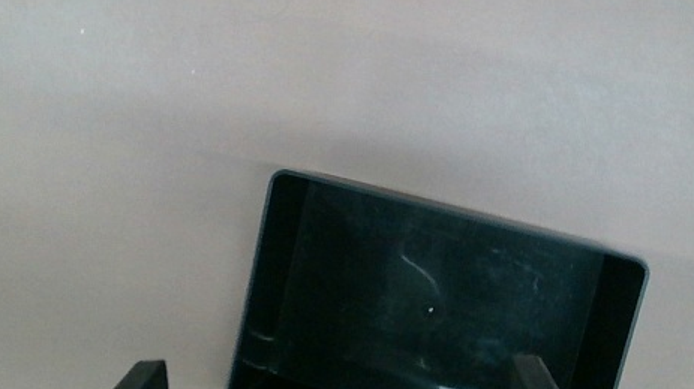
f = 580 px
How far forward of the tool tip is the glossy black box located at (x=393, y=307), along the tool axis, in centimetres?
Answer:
41.6 centimetres
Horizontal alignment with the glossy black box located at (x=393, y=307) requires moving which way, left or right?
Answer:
right
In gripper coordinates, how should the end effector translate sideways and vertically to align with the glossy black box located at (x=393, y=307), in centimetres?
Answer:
right 3.0 centimetres, then down 14.4 centimetres
